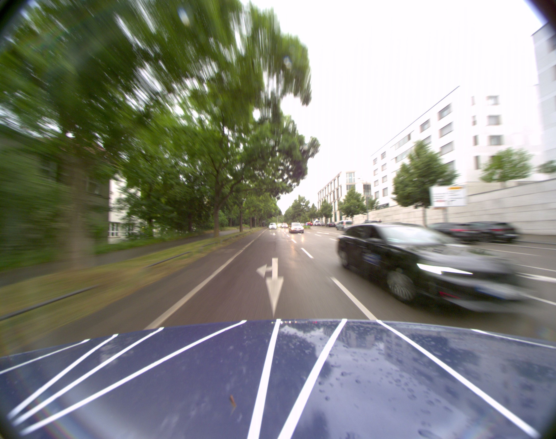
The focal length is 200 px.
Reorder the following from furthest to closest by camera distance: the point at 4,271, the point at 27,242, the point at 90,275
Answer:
the point at 27,242 → the point at 4,271 → the point at 90,275

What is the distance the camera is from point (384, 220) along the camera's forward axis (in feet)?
127

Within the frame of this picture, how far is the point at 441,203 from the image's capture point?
60.0ft

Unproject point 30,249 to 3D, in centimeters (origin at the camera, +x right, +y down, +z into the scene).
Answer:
(-999, 111, 784)

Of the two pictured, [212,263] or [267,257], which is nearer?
[212,263]

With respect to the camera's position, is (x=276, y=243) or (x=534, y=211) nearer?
(x=276, y=243)

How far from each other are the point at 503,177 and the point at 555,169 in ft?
24.0

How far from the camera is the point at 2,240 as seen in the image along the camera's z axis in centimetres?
671

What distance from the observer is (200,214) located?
2638cm

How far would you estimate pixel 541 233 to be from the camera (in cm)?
1599

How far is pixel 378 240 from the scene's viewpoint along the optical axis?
664 cm

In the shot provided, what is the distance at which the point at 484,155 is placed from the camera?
27269 millimetres

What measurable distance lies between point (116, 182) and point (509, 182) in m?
45.6

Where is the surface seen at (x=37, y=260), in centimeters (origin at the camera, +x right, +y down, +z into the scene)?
(-914, 146, 738)

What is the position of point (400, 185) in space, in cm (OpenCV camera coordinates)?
(1281, -378, 2056)

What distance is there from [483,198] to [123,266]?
3037 cm

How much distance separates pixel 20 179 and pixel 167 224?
37.0ft

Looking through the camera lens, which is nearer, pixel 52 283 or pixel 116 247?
pixel 52 283

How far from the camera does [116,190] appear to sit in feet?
44.7

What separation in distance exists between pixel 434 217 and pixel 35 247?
1431 inches

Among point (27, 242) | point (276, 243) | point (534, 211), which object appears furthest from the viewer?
point (534, 211)

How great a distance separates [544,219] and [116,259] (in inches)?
1164

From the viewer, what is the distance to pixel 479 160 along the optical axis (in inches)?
1072
